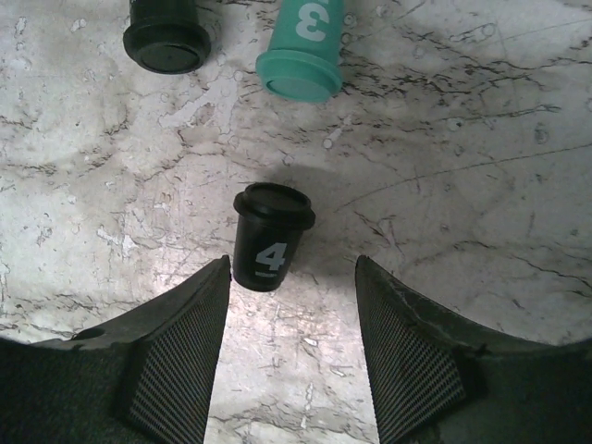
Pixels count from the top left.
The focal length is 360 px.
How far must the end effector move forward until its tips are level with the upright black capsule, in millimeters? 11 mm
In the left-right direction, how far is the upright black capsule from the fingers, in millimeters? 6 mm to the left
